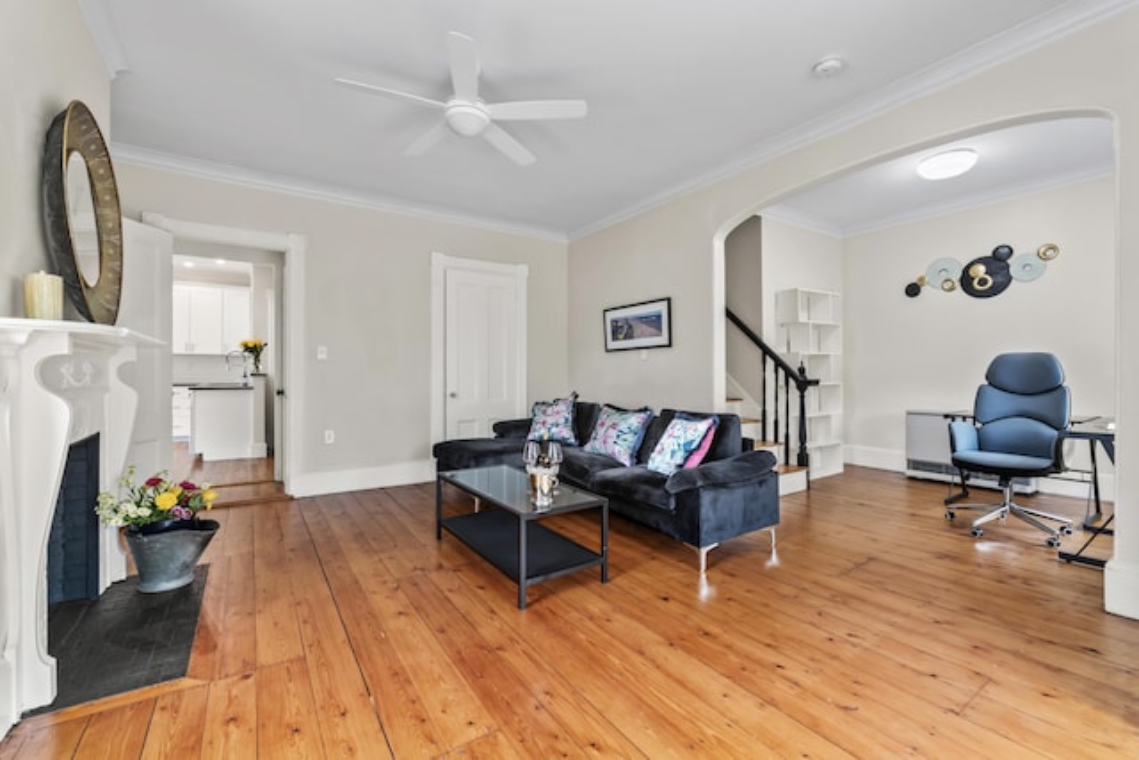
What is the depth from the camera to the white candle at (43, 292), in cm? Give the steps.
Opposite edges: (42, 270), (42, 320)
Physical span parallel to the image plane: about 15.6 cm
Span in the image = 320 - 270 = 50 px
Focal length: about 520 px
Distance = focal length * physical span / span in the image = 520 * 15.6 / 50 = 162.2 cm
